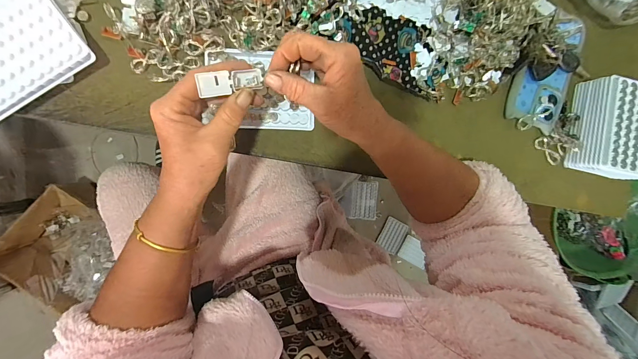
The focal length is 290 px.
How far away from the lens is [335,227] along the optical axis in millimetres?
514

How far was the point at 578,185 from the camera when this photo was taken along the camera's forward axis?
42.9 centimetres

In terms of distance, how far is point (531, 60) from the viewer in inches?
15.77

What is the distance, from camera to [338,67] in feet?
0.795

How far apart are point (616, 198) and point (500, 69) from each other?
0.270 m

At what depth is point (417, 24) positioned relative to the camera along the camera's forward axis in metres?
0.379

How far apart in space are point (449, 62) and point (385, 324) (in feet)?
1.121

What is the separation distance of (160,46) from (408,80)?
0.308 m

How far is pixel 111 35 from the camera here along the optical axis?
32.8cm

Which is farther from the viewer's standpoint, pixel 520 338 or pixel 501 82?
pixel 501 82

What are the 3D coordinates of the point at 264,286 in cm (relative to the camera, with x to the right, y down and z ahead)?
(-7.7, 15.1, 40.3)

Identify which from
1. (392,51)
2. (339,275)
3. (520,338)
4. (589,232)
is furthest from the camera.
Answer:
(589,232)

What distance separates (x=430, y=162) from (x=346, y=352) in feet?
0.657

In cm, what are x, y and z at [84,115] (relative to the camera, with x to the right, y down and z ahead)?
(-27.1, -7.4, 33.2)

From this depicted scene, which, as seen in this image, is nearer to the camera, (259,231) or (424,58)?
(424,58)

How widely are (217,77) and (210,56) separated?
12.2 centimetres

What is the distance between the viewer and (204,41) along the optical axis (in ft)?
1.090

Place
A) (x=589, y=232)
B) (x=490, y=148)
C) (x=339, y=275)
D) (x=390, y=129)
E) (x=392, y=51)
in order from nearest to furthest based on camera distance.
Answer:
(x=390, y=129) → (x=339, y=275) → (x=392, y=51) → (x=490, y=148) → (x=589, y=232)

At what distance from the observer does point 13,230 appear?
812mm

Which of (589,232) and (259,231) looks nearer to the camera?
(259,231)

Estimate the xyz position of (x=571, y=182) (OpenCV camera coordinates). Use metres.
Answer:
(0.377, 0.005, 0.430)

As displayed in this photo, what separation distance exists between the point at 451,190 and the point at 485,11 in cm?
24.1

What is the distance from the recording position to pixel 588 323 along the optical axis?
0.751 ft
